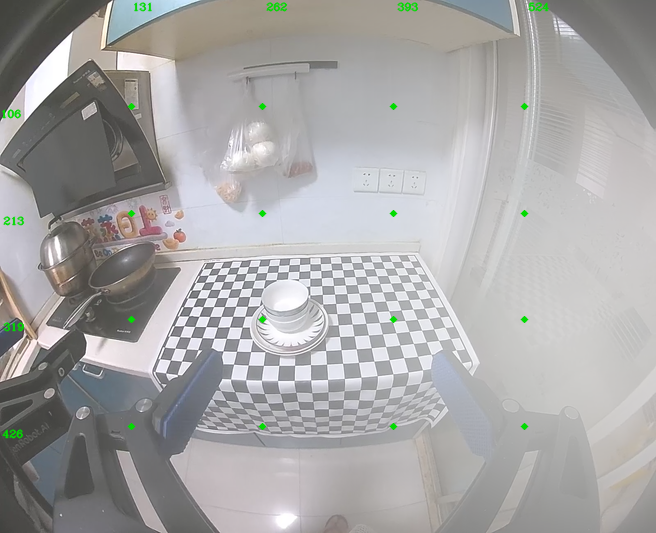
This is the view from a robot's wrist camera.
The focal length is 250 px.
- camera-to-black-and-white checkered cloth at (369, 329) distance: 625 millimeters
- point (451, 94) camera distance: 619 millimeters
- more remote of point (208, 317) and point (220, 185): Point (220, 185)
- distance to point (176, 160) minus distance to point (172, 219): -142 millimeters
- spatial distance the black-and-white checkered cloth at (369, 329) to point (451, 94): 819 millimeters
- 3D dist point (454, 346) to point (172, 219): 1076 millimeters
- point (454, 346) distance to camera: 557 millimeters
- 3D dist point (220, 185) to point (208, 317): 463 millimeters
